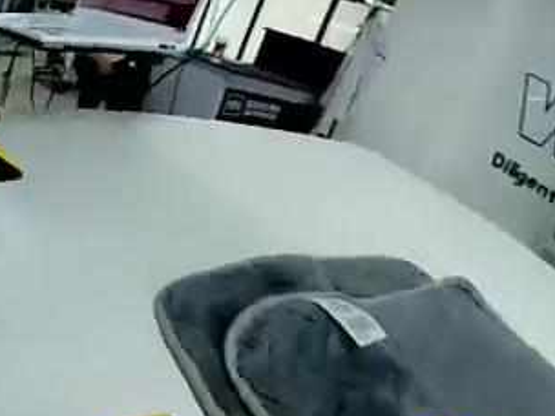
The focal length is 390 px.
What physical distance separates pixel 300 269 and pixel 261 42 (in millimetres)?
4251

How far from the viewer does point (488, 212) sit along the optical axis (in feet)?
8.045

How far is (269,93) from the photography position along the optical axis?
251.4 centimetres

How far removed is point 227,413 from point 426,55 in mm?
2879

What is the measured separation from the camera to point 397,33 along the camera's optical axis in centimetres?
260.3

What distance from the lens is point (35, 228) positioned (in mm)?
251

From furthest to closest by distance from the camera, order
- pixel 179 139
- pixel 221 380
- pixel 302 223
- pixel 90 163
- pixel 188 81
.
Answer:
pixel 188 81 > pixel 179 139 > pixel 302 223 > pixel 90 163 > pixel 221 380

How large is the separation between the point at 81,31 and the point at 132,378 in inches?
17.72

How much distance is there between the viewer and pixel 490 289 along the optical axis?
492 mm

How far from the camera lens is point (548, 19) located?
2.016m

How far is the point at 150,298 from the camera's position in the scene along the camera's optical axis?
236mm

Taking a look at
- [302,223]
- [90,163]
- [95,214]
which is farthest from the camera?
[302,223]

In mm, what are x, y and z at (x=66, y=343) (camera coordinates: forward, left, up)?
(175, 114, -70)

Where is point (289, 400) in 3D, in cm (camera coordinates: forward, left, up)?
(18.0, -0.6, -9.8)

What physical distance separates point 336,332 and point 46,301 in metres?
0.174

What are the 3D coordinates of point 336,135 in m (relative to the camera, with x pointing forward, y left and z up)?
(2.967, -0.459, 0.568)

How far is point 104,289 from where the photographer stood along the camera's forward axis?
0.227 m

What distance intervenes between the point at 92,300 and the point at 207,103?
7.262ft

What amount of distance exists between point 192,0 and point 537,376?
2.200 ft

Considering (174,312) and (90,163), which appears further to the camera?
(90,163)

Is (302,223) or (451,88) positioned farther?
(451,88)

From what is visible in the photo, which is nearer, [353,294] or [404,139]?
[353,294]

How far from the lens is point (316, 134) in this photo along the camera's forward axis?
2.830 meters
